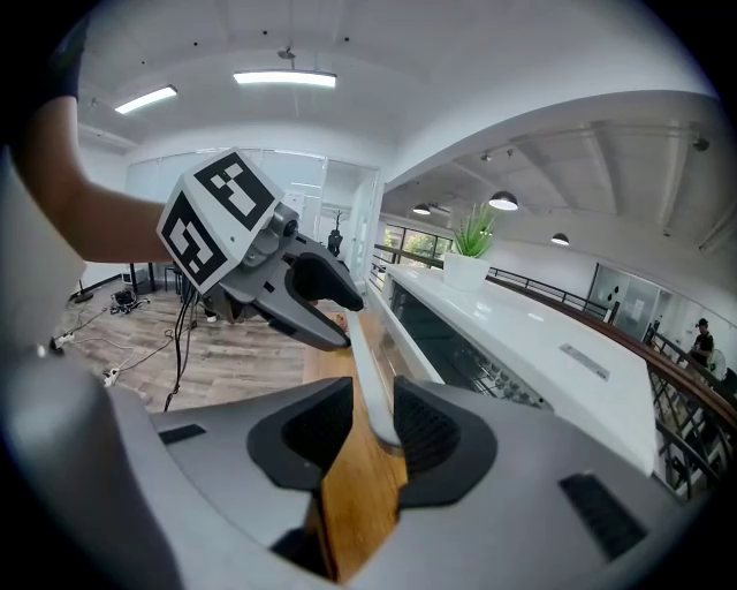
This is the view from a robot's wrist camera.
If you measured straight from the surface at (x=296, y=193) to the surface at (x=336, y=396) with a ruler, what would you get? approx. 317.1 centimeters
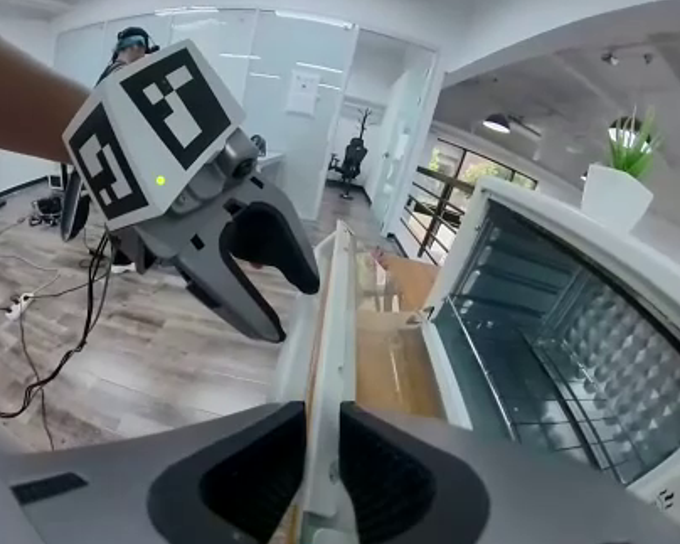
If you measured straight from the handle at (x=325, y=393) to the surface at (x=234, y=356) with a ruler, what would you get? approx. 121.9 centimeters
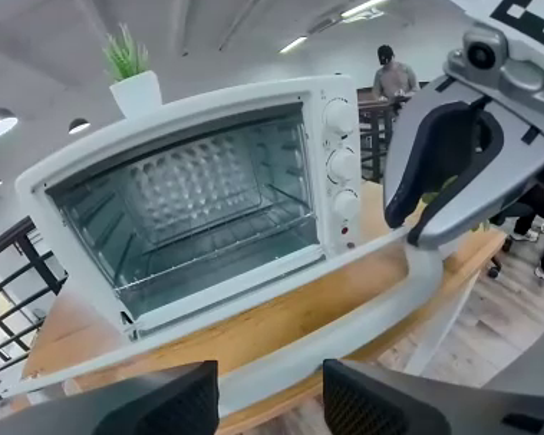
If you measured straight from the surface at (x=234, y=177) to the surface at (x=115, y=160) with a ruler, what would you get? approx. 29.8 centimeters
